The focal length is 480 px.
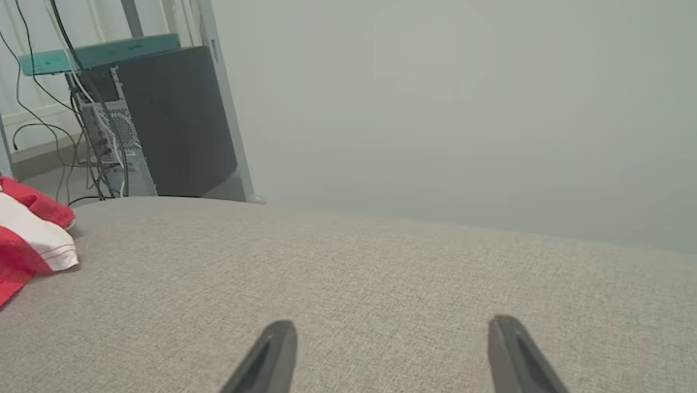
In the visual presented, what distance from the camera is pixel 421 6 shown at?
0.643 metres

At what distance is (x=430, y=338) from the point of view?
0.233 meters

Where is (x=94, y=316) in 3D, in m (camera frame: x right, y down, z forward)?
(-0.156, 0.074, 0.299)

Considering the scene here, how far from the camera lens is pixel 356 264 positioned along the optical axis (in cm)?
32.6

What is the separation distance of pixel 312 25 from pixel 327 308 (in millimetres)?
550

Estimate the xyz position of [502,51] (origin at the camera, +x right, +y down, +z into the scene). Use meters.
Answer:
(0.186, -0.171, 0.607)

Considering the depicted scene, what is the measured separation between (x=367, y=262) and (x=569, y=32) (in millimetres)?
401

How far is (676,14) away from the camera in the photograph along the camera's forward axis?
50.1 cm

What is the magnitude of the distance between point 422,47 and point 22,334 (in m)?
0.542

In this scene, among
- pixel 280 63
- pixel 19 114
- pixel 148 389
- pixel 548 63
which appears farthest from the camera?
pixel 19 114

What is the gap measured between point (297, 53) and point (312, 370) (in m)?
0.618

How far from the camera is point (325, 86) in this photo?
76.0cm

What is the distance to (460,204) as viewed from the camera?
0.701 m

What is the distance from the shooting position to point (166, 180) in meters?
1.592

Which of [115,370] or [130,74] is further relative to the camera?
[130,74]

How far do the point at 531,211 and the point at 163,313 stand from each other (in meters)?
0.512

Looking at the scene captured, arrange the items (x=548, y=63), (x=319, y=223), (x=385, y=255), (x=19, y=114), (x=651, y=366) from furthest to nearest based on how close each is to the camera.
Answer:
(x=19, y=114) > (x=548, y=63) > (x=319, y=223) > (x=385, y=255) > (x=651, y=366)

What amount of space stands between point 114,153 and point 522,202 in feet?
4.194

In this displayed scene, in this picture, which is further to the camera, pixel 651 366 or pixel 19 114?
pixel 19 114

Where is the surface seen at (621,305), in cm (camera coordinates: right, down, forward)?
(14.9, 5.7, 24.4)

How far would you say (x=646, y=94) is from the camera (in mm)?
536

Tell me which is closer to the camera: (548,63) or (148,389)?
(148,389)

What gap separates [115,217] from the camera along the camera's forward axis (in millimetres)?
498
